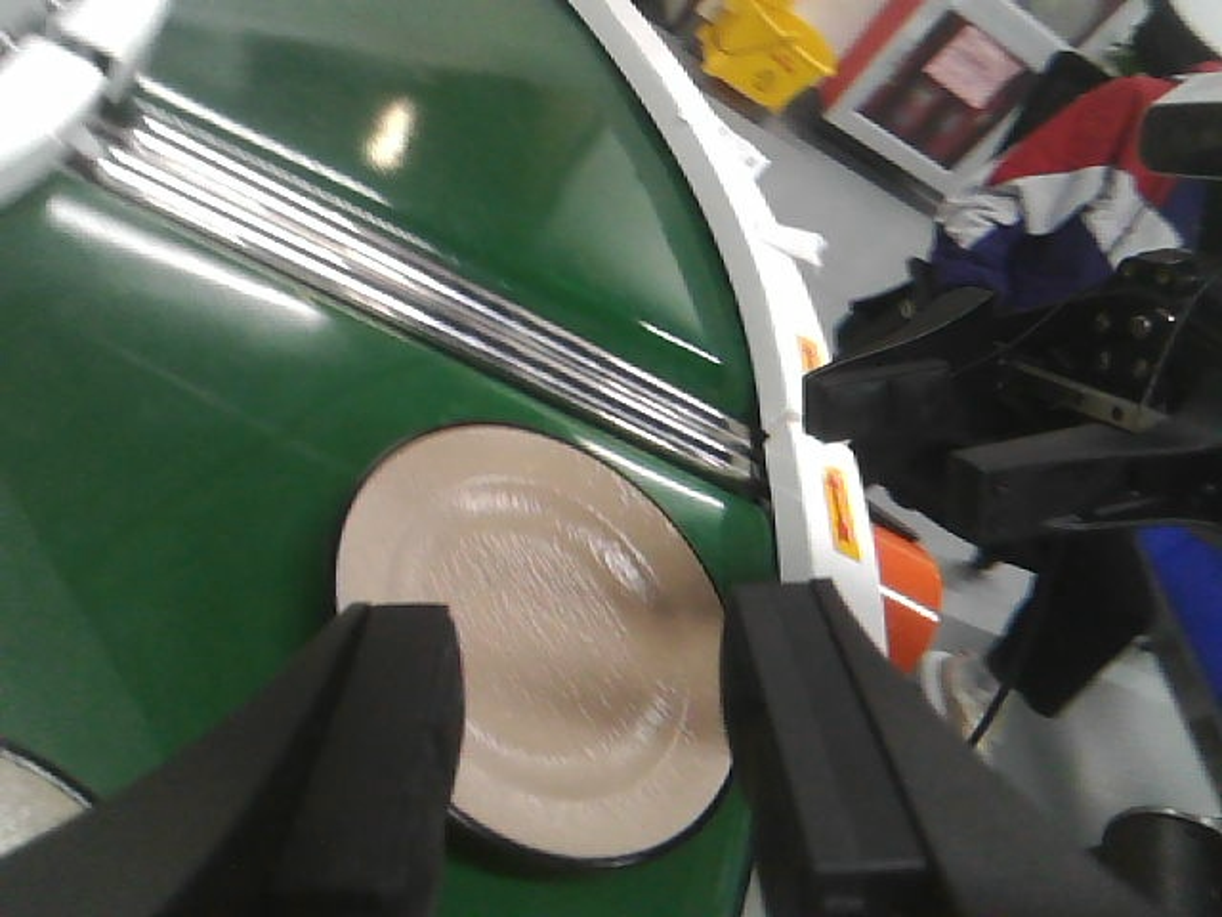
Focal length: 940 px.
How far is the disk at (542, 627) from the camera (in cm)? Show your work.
Physical size ≈ 22.8 cm
Edges: (433, 431), (664, 845)
Apparent size = sqrt((664 - 433)^2 + (845 - 431)^2) = 474 px
Depth = focal length * physical size / apparent size = 940 * 22.8 / 474 = 45.2 cm
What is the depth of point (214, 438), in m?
0.449
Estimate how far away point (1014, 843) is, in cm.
7.3
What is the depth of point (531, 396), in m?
0.599
